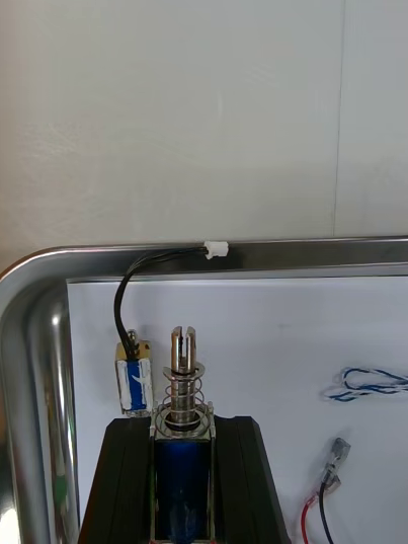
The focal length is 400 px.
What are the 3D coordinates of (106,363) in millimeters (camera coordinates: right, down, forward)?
(-46, 43, 190)

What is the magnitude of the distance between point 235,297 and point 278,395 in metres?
0.06

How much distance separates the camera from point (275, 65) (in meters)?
0.17

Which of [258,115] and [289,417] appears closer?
[258,115]

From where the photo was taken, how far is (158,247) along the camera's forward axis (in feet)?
0.50

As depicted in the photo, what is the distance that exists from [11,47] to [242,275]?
141 millimetres

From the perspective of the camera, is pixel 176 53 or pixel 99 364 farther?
pixel 99 364

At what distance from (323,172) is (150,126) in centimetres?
8.2

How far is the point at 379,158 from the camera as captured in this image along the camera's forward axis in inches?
7.35

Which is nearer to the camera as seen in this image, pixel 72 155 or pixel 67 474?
pixel 72 155

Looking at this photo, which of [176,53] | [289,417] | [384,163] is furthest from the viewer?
[289,417]

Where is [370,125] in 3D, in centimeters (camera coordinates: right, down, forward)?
(7.7, -6.8, 18.3)

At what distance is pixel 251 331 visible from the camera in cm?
19.6

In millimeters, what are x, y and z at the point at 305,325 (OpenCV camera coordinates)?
(49, 26, 199)

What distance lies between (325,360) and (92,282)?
0.12 m

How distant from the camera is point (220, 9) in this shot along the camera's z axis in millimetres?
163

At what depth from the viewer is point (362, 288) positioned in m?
0.20

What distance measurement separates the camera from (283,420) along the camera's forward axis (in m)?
0.21

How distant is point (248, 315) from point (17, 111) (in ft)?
0.46

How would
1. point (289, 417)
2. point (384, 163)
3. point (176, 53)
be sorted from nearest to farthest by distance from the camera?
point (176, 53)
point (384, 163)
point (289, 417)

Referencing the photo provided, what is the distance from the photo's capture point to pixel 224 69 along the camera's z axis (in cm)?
16.9

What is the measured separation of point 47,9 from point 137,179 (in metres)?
0.08

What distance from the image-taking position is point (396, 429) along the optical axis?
218mm
